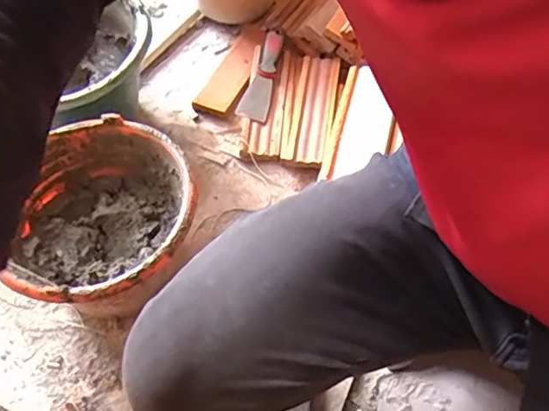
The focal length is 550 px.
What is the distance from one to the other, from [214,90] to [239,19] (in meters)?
0.175

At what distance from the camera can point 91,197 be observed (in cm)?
72.0

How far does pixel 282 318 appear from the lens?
429 mm

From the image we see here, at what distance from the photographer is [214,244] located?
19.17 inches

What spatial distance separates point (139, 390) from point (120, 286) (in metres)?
0.158

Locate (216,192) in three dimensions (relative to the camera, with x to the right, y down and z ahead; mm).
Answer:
(-86, -19, 820)

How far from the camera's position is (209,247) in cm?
48.9

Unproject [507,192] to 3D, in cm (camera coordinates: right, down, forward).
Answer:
(12.7, -0.7, 29.7)

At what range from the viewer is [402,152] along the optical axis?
0.516 m

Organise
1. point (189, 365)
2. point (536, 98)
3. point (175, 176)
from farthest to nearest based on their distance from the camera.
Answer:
point (175, 176) → point (189, 365) → point (536, 98)

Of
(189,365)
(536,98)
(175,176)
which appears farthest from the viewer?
(175,176)

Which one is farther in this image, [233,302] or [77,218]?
[77,218]

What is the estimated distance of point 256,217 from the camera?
0.493m

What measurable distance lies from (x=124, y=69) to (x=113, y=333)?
0.338 m

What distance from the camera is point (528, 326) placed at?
0.414m

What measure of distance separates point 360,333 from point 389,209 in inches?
4.07

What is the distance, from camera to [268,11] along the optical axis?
39.72 inches

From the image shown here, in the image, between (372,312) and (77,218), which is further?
(77,218)

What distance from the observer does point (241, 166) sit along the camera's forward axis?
84.4 centimetres

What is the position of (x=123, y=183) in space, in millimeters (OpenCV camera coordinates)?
(-200, -29, 734)

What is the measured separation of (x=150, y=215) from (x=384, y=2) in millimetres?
513

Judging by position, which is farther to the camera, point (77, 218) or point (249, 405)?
point (77, 218)

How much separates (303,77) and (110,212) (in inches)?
15.49
